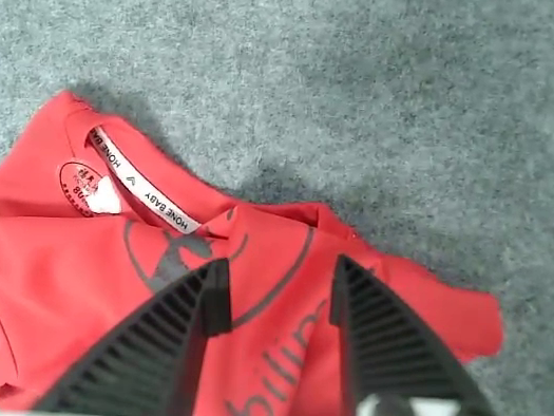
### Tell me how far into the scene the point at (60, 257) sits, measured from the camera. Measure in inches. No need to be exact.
9 in

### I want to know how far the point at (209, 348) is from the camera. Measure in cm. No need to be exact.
17 cm

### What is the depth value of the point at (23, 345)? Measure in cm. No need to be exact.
23 cm

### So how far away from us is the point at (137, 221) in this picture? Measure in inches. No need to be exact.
9 in

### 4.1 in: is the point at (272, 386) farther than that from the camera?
Yes

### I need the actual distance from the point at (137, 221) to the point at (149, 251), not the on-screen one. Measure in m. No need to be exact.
0.02 m

